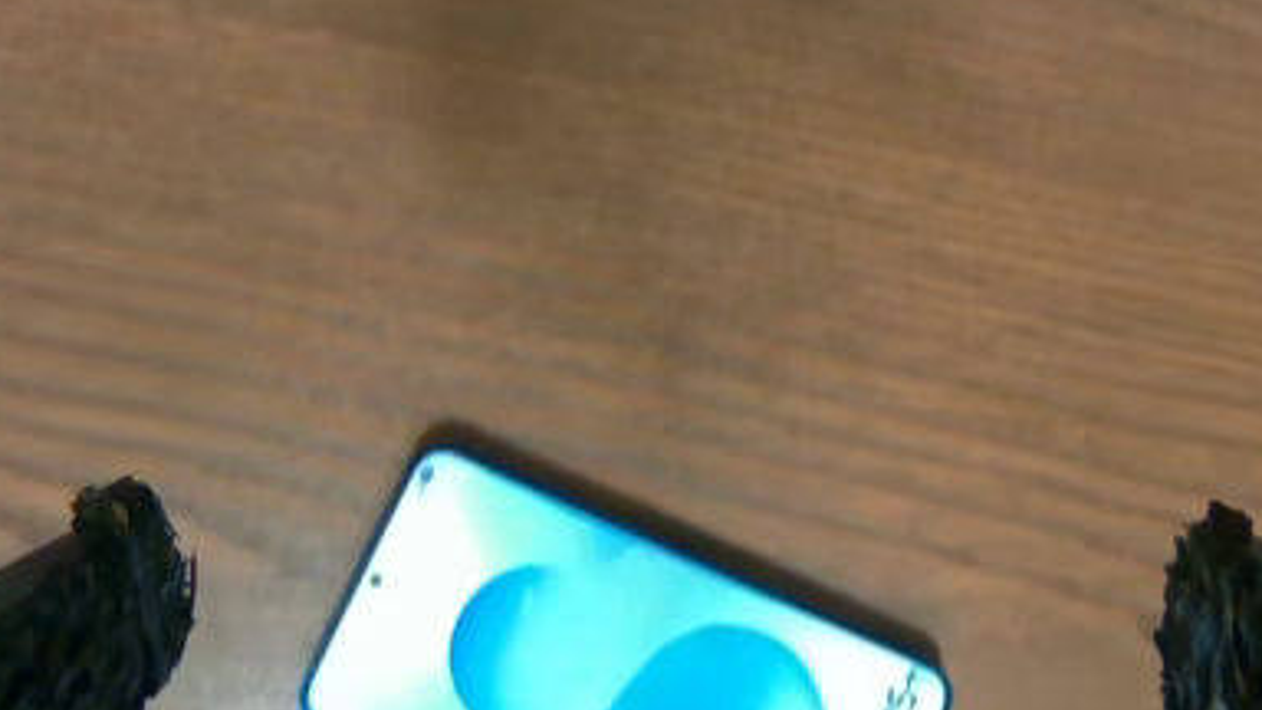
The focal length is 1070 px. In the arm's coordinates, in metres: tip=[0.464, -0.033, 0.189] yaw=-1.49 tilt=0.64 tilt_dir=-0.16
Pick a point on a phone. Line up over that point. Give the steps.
Phone: at (573, 652)
Where the gripper would land: (533, 452)
Gap right in the picture ≈ 0.012 m
Gap up in the picture ≈ -0.050 m
Picture right, in the arm's axes = (cos(yaw), sin(yaw)) = (cos(-1.49), sin(-1.49)) = (0.081, -0.997)
Picture up, in the arm's axes = (-sin(yaw), cos(yaw)) = (0.997, 0.081)
Move = gap right · picture right + gap up · picture up = 0.012 · (0.081, -0.997) + (-0.050) · (0.997, 0.081) = (-0.049, -0.016) m
Goal = tip + move = (0.464, -0.033) + (-0.049, -0.016) = (0.415, -0.049) m
Length of the move = √((-0.049)² + (-0.016)²) = 0.052 m
Lined up to begin with (within 0.02 m)? 0.052 ≥ 0.02, so no
